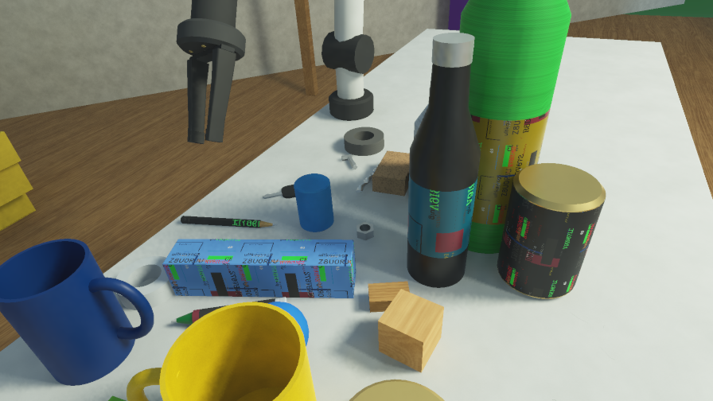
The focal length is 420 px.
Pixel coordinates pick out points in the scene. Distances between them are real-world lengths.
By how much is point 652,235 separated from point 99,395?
0.562 meters

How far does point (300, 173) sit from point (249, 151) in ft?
4.896

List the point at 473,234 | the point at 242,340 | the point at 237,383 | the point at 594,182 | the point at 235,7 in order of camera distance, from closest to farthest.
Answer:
the point at 242,340 < the point at 237,383 < the point at 594,182 < the point at 473,234 < the point at 235,7

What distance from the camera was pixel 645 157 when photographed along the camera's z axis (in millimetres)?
595

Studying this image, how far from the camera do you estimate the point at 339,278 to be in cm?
39.4

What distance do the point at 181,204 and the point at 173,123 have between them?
2.812ft

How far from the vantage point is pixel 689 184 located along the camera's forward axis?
53.7 centimetres

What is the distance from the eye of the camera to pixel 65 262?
0.355 meters

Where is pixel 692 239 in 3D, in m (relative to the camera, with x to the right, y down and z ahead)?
(0.363, 0.043, 0.453)

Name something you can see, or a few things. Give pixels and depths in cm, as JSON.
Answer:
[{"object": "mug", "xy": [71, 310], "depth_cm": 31.2}, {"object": "can", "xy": [548, 228], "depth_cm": 34.8}, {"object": "block", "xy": [384, 294], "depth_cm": 39.3}, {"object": "bottle", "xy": [443, 169], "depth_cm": 33.7}]

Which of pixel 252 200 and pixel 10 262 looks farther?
pixel 252 200

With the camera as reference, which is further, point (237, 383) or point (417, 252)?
point (417, 252)

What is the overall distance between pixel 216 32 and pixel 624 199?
0.530m

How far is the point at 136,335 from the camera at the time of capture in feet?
1.158

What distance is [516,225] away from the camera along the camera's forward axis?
37.3cm

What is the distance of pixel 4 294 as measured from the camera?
0.319 m

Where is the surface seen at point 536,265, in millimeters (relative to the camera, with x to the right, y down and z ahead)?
(161, 58, 373)

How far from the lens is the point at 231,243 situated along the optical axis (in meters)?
0.418
